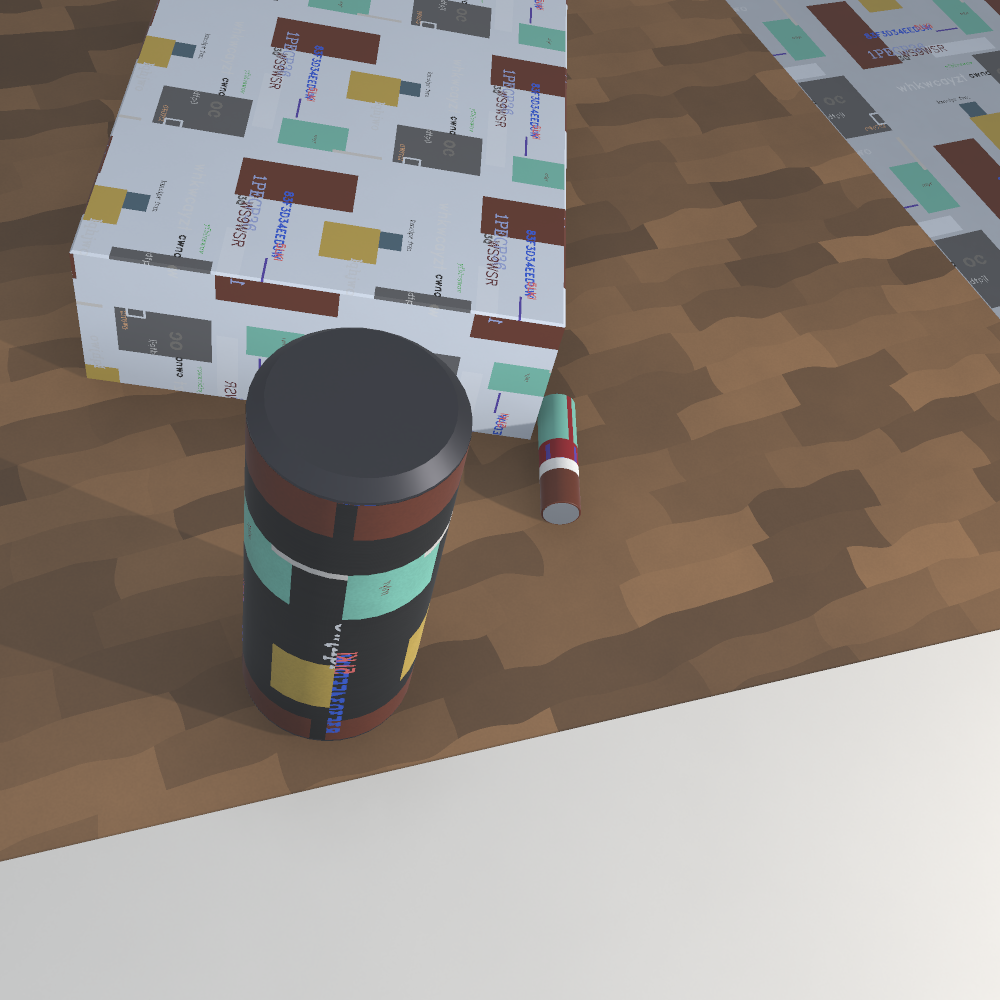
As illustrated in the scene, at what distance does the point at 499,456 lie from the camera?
1.497 ft

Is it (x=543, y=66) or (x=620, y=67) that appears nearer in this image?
(x=543, y=66)

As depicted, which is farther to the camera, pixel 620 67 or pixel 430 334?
pixel 620 67

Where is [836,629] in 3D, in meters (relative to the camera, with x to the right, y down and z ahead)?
(0.119, 0.046, 0.437)

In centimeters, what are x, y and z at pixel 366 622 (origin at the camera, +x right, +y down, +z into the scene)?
(-3.4, 3.2, 32.0)

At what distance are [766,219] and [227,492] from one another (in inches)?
11.18

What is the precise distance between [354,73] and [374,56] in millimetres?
14

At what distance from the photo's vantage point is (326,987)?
0.338m

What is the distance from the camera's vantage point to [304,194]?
0.428 metres

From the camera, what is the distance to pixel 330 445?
0.278 metres

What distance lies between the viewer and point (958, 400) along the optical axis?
516mm

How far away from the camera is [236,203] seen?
0.420 meters

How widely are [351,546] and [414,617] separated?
52 mm

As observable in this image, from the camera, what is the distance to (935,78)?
6.645 ft

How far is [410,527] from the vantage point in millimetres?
289

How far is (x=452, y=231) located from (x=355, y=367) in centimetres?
15.2

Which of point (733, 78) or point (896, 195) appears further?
point (896, 195)
